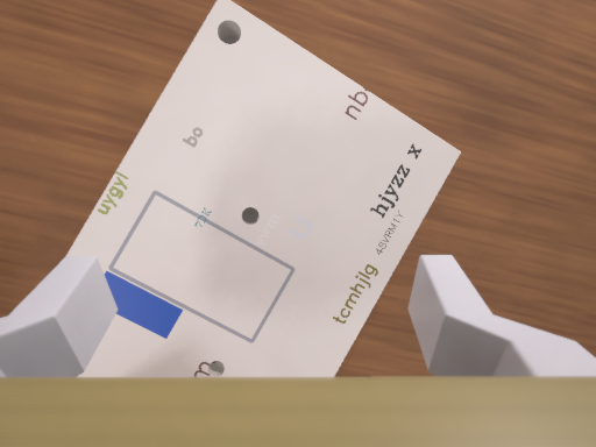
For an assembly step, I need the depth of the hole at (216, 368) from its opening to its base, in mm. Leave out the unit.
5
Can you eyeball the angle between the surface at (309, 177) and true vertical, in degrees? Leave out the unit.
90
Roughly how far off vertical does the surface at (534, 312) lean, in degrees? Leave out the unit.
90
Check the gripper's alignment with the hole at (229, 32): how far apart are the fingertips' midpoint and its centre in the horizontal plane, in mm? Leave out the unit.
97
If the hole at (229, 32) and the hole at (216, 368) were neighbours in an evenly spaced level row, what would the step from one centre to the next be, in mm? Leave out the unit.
144
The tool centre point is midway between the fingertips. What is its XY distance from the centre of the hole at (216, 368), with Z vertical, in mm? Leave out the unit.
51
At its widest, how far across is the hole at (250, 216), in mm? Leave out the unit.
8
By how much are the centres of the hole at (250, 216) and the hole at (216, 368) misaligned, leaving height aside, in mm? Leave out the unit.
68
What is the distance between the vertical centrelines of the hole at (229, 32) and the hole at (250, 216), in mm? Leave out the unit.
78
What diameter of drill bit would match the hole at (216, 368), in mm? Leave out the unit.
7
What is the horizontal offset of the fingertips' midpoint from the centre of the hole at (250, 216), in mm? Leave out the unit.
19
